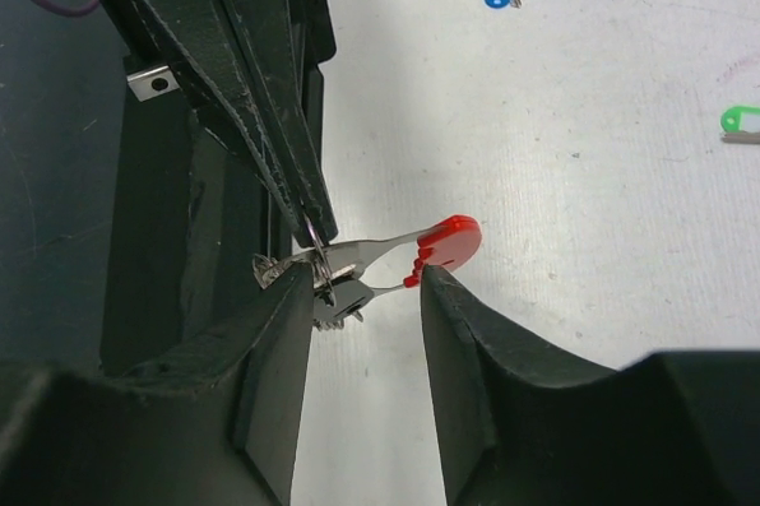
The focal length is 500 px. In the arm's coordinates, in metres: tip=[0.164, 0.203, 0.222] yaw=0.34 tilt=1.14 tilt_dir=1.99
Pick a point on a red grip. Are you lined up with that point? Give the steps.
Red grip: at (452, 240)
Where the gripper would land, going straight down: (415, 319)
Offset right in the picture ≈ 0.026 m
Offset up in the picture ≈ 0.017 m
Picture right, in the arm's axes = (cos(yaw), sin(yaw)) = (cos(0.34), sin(0.34)) = (0.943, 0.333)
Picture up, in the arm's axes = (-sin(yaw), cos(yaw)) = (-0.333, 0.943)
Move = offset right · picture right + offset up · picture up = 0.026 · (0.943, 0.333) + 0.017 · (-0.333, 0.943) = (0.019, 0.025) m
Goal = tip + move = (0.164, 0.203) + (0.019, 0.025) = (0.183, 0.228) m
Distance to move = √(0.019² + 0.025²) = 0.031 m
Lined up (within 0.02 m)? 0.031 ≥ 0.02, so no
